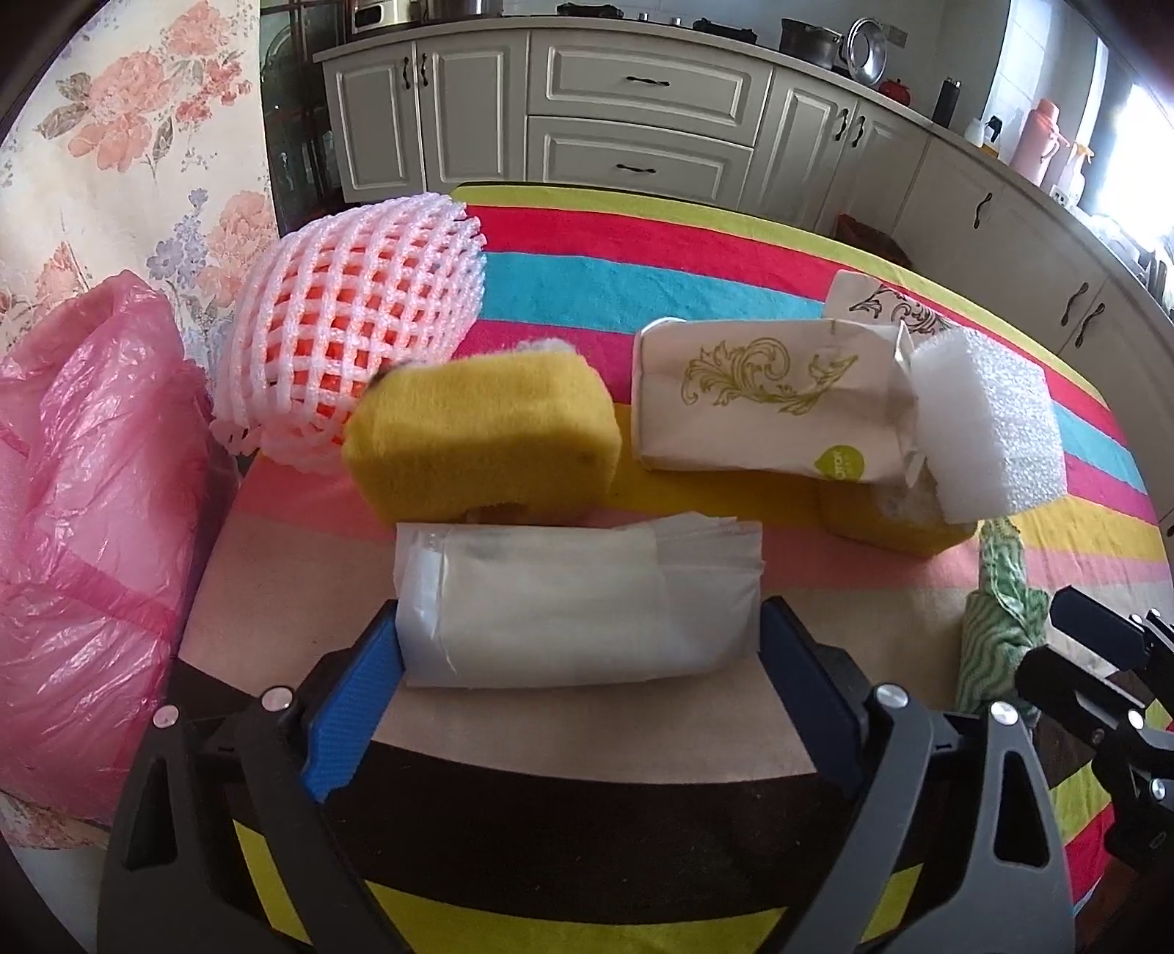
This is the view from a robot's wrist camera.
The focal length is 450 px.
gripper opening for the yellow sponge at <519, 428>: 1.5 inches
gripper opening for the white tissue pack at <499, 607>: 1.6 inches
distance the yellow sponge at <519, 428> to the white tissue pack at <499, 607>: 1.7 inches
